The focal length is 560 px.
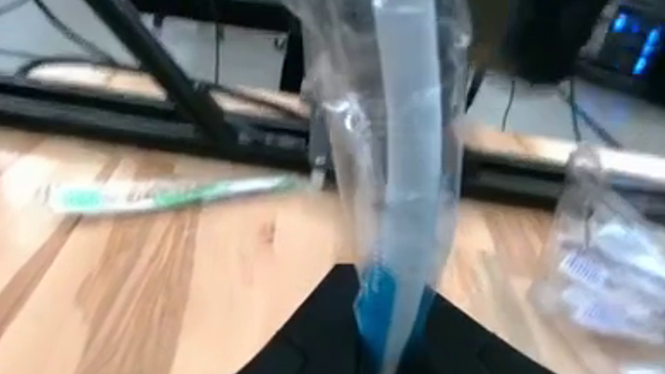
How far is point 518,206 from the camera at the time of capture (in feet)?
1.692

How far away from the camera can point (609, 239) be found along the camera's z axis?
1.203 ft

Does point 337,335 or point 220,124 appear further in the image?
point 220,124

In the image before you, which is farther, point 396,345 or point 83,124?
point 83,124

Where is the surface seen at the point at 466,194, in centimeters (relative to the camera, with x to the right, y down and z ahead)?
(12.1, 0.7, 51.0)

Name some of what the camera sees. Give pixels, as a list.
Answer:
- blue toothbrush (394,139)

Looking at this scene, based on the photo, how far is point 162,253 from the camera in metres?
0.367

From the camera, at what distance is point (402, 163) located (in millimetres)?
74

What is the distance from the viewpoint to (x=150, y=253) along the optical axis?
364mm

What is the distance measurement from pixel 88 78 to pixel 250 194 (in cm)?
24.9

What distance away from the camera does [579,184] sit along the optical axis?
356 mm

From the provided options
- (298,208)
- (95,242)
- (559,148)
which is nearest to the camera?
(95,242)

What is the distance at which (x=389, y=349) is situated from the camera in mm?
82

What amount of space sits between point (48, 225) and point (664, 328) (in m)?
0.414

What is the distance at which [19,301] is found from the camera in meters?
0.308

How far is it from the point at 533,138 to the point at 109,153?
478 mm

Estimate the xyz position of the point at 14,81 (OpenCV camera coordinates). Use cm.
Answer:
(-28.9, -9.6, 49.7)

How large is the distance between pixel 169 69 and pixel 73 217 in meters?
0.143
